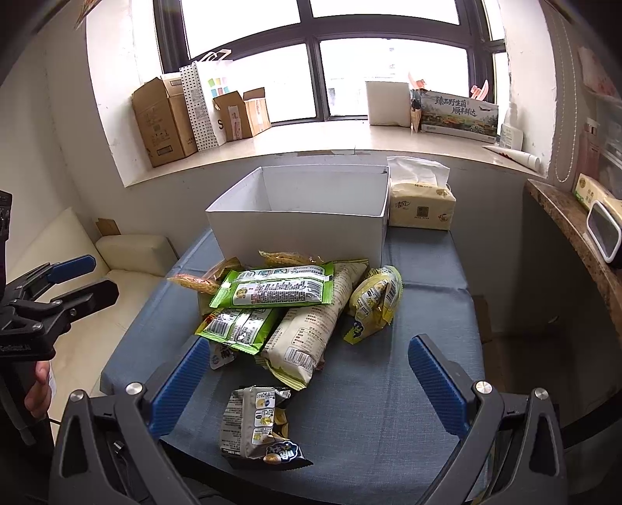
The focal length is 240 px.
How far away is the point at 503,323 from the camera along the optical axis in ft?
2.356

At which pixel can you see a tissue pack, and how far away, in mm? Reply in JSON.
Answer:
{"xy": [420, 202], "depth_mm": 409}

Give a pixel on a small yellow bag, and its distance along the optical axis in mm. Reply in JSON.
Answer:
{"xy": [373, 303], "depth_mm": 263}

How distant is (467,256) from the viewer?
593 mm

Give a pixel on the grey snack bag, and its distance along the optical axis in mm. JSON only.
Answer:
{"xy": [257, 424], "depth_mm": 185}

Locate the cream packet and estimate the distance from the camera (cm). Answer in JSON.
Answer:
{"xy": [311, 326], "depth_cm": 24.7}

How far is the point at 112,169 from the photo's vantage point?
691 millimetres

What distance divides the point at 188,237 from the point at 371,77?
1026 millimetres

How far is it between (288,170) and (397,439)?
513mm

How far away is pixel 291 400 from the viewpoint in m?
0.246

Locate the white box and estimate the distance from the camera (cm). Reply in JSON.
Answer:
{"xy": [303, 233], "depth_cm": 33.4}

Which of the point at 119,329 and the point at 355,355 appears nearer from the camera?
the point at 355,355

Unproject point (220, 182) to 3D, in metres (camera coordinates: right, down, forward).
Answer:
(-0.257, -0.258, 0.647)

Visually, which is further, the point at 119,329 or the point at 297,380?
the point at 119,329

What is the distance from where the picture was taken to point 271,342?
0.250 metres

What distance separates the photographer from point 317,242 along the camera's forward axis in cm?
33.8

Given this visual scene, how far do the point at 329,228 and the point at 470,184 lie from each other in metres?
0.425

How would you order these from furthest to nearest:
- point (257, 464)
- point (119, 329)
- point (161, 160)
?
point (161, 160), point (119, 329), point (257, 464)

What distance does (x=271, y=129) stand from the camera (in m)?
0.921

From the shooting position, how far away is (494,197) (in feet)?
1.490

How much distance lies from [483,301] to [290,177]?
0.759m

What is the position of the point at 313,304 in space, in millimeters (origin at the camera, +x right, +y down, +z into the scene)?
(7, 40, 266)
